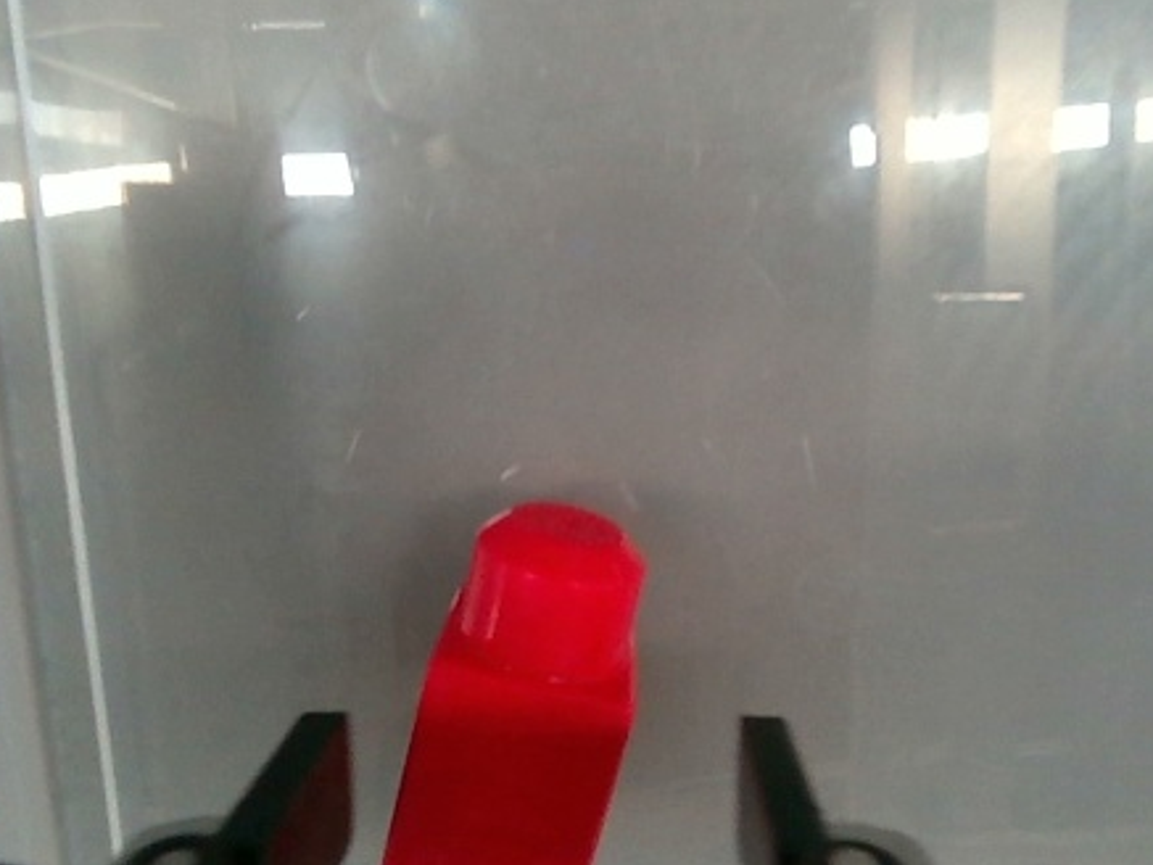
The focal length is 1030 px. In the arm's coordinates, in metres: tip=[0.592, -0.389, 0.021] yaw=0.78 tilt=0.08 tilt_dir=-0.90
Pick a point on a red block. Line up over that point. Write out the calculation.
Red block: at (529, 697)
Where the gripper would land: (540, 803)
Error right in the picture ≈ 0.001 m
Error up in the picture ≈ 0.025 m
Picture right, in the arm's axes = (cos(yaw), sin(yaw)) = (cos(0.78), sin(0.78)) = (0.711, 0.703)
Picture up, in the arm's axes = (-sin(yaw), cos(yaw)) = (-0.703, 0.711)
Move = error right × picture right + error up × picture up = 0.001 × (0.711, 0.703) + 0.025 × (-0.703, 0.711) = (-0.017, 0.018) m
Target = tip + move = (0.592, -0.389) + (-0.017, 0.018) = (0.575, -0.371) m
Distance to move = √((-0.017)² + 0.018²) = 0.025 m
Lined up before the move (within 0.02 m)? 0.025 ≥ 0.02, so no
